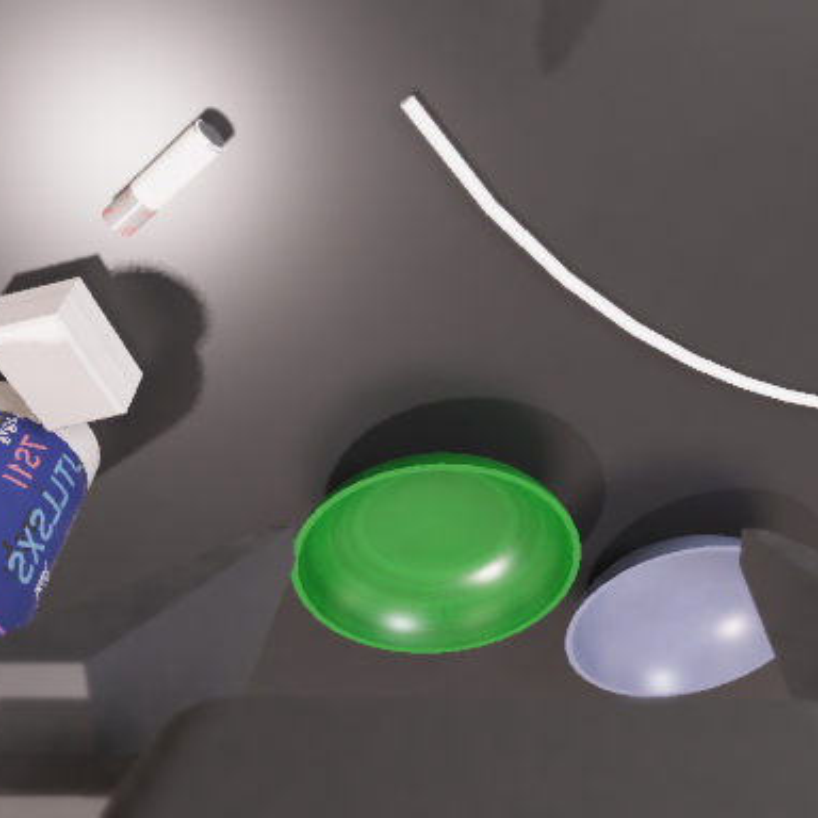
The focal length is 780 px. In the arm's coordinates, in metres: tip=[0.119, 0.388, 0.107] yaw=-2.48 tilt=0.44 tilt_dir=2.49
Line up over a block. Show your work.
Block: pixel (58, 354)
Where the gripper would land: (469, 226)
Offset right in the image ≈ -0.133 m
Offset up in the image ≈ -0.024 m
Image right, in the arm's axes = (cos(yaw), sin(yaw)) = (cos(-2.48), sin(-2.48)) = (-0.789, -0.614)
Image up, in the arm's axes = (-sin(yaw), cos(yaw)) = (0.614, -0.789)
Move = offset right × image right + offset up × image up = -0.133 × (-0.789, -0.614) + (-0.024) × (0.614, -0.789) = (0.090, 0.101) m
New position = tip + move = (0.119, 0.388) + (0.090, 0.101) = (0.209, 0.489) m
Distance to move = √(0.090² + 0.101²) = 0.135 m
Already lined up (within 0.02 m)? 0.135 ≥ 0.02, so no
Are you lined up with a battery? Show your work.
Battery: pixel (165, 177)
Where the gripper would land: (469, 226)
Offset right in the image ≈ -0.090 m
Offset up in the image ≈ 0.026 m
Image right, in the arm's axes = (cos(yaw), sin(yaw)) = (cos(-2.48), sin(-2.48)) = (-0.789, -0.614)
Image up, in the arm's axes = (-sin(yaw), cos(yaw)) = (0.614, -0.789)
Move = offset right × image right + offset up × image up = -0.090 × (-0.789, -0.614) + 0.026 × (0.614, -0.789) = (0.087, 0.035) m
New position = tip + move = (0.119, 0.388) + (0.087, 0.035) = (0.206, 0.423) m
Distance to move = √(0.087² + 0.035²) = 0.094 m
Lined up (within 0.02 m)? 0.094 ≥ 0.02, so no
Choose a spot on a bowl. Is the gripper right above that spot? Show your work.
Bowl: pixel (435, 554)
Where the gripper would land: (469, 226)
Offset right in the image ≈ -0.021 m
Offset up in the image ≈ -0.161 m
Image right, in the arm's axes = (cos(yaw), sin(yaw)) = (cos(-2.48), sin(-2.48)) = (-0.789, -0.614)
Image up, in the arm's axes = (-sin(yaw), cos(yaw)) = (0.614, -0.789)
Move = offset right × image right + offset up × image up = -0.021 × (-0.789, -0.614) + (-0.161) × (0.614, -0.789) = (-0.082, 0.140) m
New position = tip + move = (0.119, 0.388) + (-0.082, 0.140) = (0.037, 0.528) m
Distance to move = √((-0.082)² + 0.140²) = 0.162 m
Lined up (within 0.02 m)? 0.162 ≥ 0.02, so no
